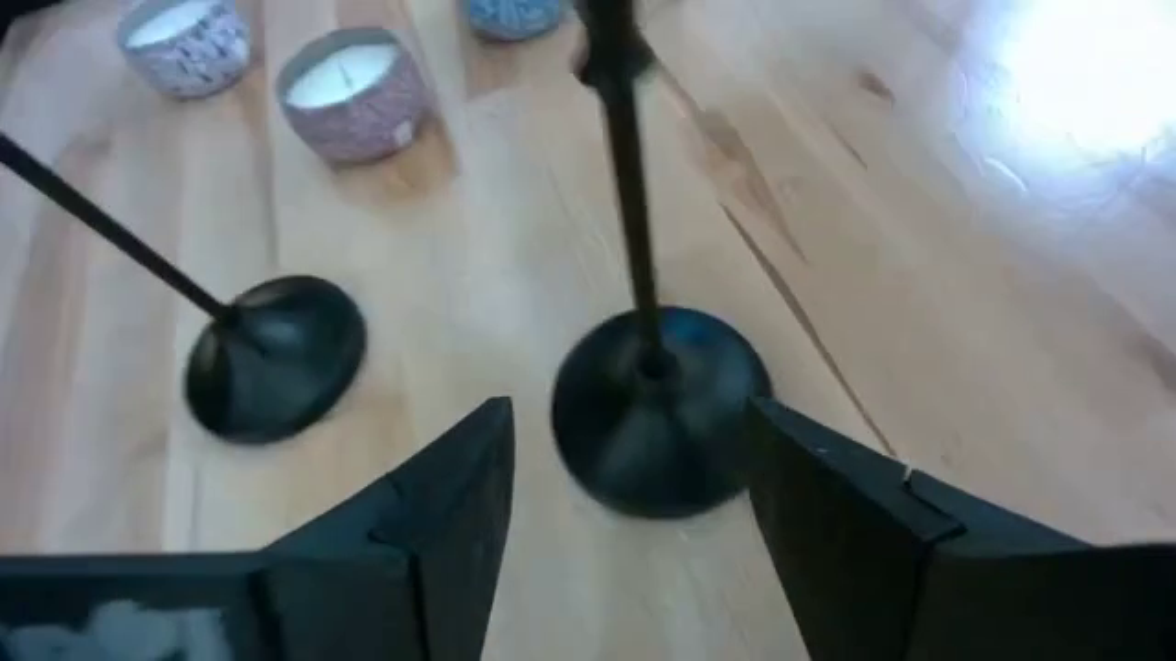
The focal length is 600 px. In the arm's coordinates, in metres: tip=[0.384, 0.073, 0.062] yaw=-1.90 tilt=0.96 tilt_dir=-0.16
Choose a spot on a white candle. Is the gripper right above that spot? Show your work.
White candle: at (353, 67)
Spot straight below the gripper: (682, 531)
Gap right in the picture: about -0.121 m
Gap up in the picture: about 0.193 m
Picture right, in the arm's axes = (cos(yaw), sin(yaw)) = (cos(-1.90), sin(-1.90)) = (-0.323, -0.946)
Picture up, in the arm's axes = (-sin(yaw), cos(yaw)) = (0.946, -0.323)
Move = gap right * picture right + gap up * picture up = -0.121 * (-0.323, -0.946) + 0.193 * (0.946, -0.323) = (0.222, 0.052) m
Target = tip + move = (0.384, 0.073) + (0.222, 0.052) = (0.606, 0.125) m
Length of the move = sqrt(0.222^2 + 0.052^2) = 0.228 m
Lined up (within 0.02 m)? 0.228 >= 0.02, so no
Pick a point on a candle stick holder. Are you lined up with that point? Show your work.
Candle stick holder: at (658, 379)
Spot straight below the gripper: (682, 531)
Gap right in the picture: about -0.002 m
Gap up in the picture: about 0.040 m
Picture right, in the arm's axes = (cos(yaw), sin(yaw)) = (cos(-1.90), sin(-1.90)) = (-0.323, -0.946)
Picture up, in the arm's axes = (-sin(yaw), cos(yaw)) = (0.946, -0.323)
Move = gap right * picture right + gap up * picture up = -0.002 * (-0.323, -0.946) + 0.040 * (0.946, -0.323) = (0.038, -0.011) m
Target = tip + move = (0.384, 0.073) + (0.038, -0.011) = (0.422, 0.062) m
Length of the move = sqrt(0.038^2 + (-0.011)^2) = 0.040 m
Lined up (within 0.02 m)? 0.040 >= 0.02, so no
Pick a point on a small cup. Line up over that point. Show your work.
Small cup: at (180, 35)
Spot straight below the gripper: (682, 531)
Gap right in the picture: about -0.231 m
Gap up in the picture: about 0.251 m
Picture right, in the arm's axes = (cos(yaw), sin(yaw)) = (cos(-1.90), sin(-1.90)) = (-0.323, -0.946)
Picture up, in the arm's axes = (-sin(yaw), cos(yaw)) = (0.946, -0.323)
Move = gap right * picture right + gap up * picture up = -0.231 * (-0.323, -0.946) + 0.251 * (0.946, -0.323) = (0.312, 0.137) m
Target = tip + move = (0.384, 0.073) + (0.312, 0.137) = (0.696, 0.210) m
Length of the move = sqrt(0.312^2 + 0.137^2) = 0.341 m
Lined up already (within 0.02 m)? 0.341 >= 0.02, so no
